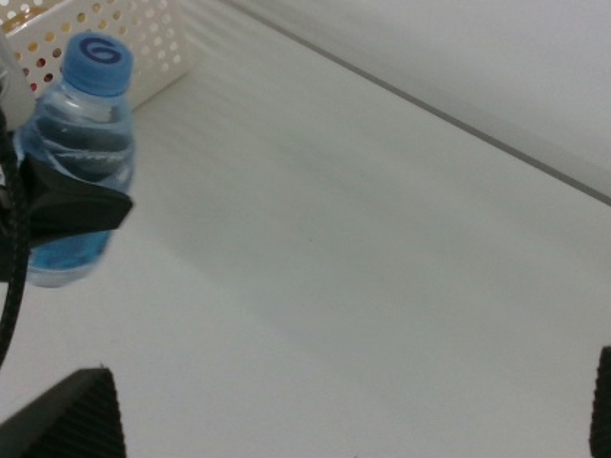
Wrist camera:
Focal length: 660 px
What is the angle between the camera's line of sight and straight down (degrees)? 35
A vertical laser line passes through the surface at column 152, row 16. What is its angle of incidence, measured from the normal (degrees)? 87
